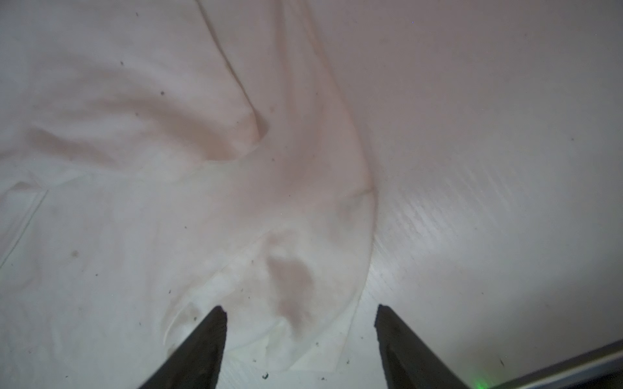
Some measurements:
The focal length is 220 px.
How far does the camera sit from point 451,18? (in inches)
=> About 4.6 in.
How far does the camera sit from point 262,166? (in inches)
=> About 5.9 in.
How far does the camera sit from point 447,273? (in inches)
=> About 5.5 in.
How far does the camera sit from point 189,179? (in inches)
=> About 6.3 in.
